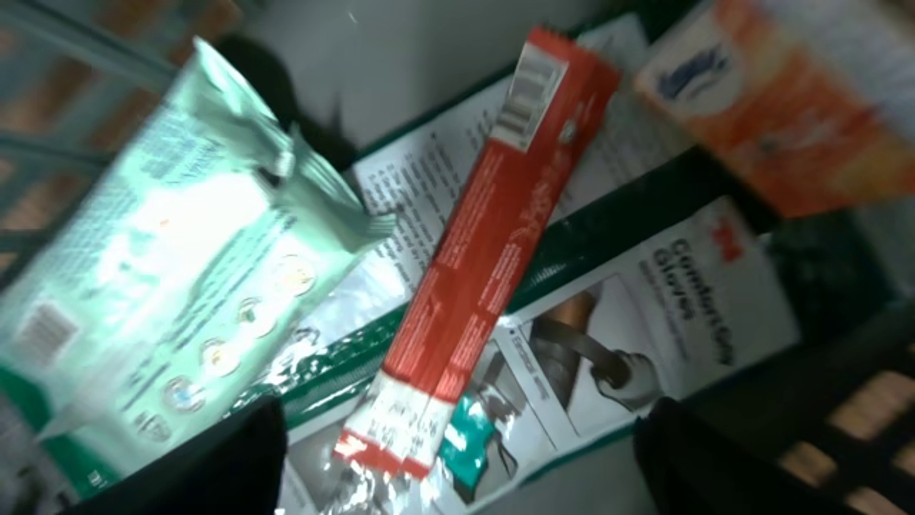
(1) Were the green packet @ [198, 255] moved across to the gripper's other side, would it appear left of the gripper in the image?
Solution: no
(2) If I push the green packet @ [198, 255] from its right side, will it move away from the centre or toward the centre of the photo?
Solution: away from the centre
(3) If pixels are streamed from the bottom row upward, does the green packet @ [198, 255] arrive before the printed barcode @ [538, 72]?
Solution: yes
